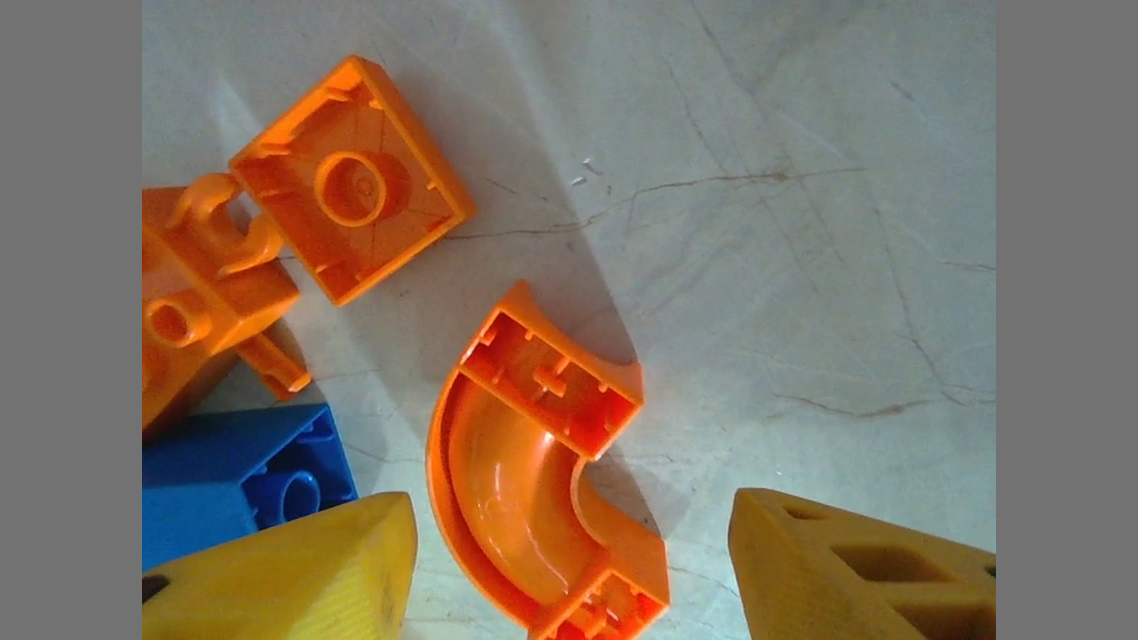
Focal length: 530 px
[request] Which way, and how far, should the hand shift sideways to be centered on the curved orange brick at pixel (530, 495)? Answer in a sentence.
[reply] That's 8 mm left.
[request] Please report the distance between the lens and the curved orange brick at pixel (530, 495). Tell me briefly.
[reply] Somewhere near 109 mm.
